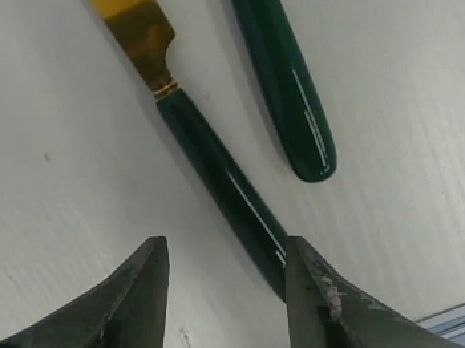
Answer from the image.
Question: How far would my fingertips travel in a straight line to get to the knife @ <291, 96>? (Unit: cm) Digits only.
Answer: 4.7

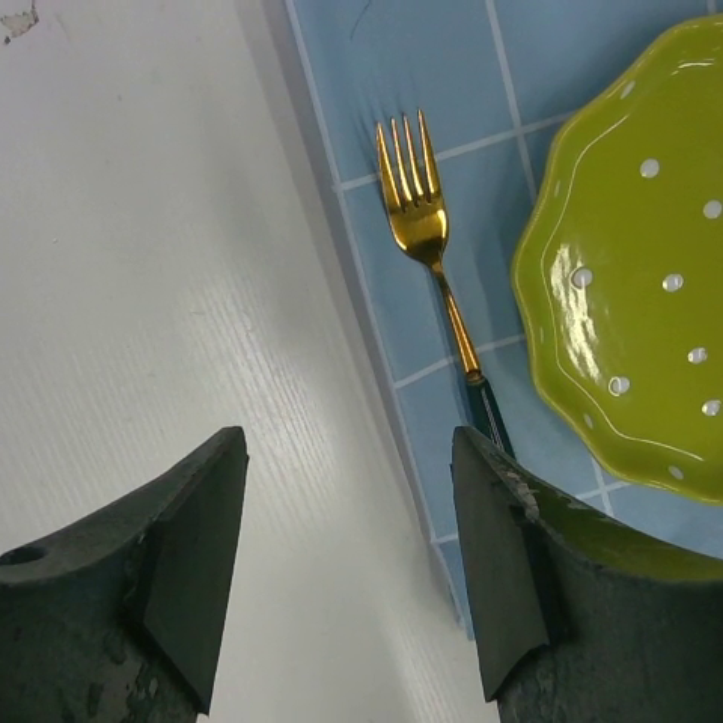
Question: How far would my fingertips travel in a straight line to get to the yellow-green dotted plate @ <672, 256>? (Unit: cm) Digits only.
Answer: 17.1

